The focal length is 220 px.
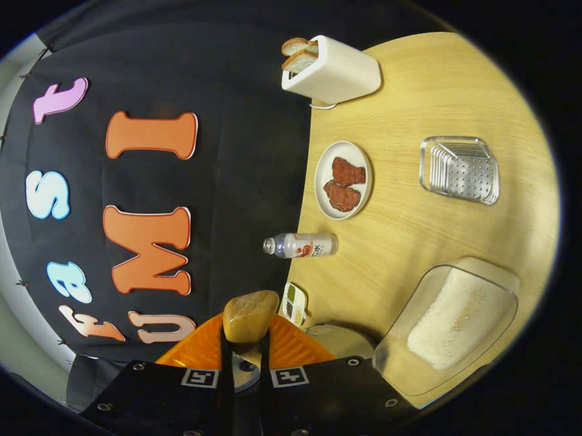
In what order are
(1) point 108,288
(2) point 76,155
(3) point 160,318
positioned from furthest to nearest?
(3) point 160,318
(1) point 108,288
(2) point 76,155

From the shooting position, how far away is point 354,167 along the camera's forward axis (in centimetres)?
42.7

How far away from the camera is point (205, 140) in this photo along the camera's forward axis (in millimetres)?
514

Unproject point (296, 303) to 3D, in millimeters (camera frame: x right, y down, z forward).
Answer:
(32, 323, 658)

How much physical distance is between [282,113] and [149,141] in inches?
15.90

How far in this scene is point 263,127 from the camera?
1.872 ft

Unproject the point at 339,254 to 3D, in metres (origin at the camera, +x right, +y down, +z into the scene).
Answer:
(0.121, 0.100, 0.500)

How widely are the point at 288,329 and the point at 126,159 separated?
608 mm

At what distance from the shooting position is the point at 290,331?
10.8 centimetres

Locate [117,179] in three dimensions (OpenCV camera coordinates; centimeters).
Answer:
(-47.4, -12.6, 43.3)

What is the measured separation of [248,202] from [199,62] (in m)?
0.532

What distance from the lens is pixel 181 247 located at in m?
0.568

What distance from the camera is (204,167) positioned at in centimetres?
53.7

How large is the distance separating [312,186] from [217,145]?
0.304m

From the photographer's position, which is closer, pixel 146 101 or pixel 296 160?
pixel 146 101

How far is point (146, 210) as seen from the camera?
495mm

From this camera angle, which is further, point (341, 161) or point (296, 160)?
point (296, 160)

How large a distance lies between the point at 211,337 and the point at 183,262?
1.887ft

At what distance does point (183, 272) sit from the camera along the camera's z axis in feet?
1.945

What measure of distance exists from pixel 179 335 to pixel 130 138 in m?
0.847

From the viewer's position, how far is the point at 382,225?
0.382 metres

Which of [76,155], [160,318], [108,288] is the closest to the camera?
[76,155]
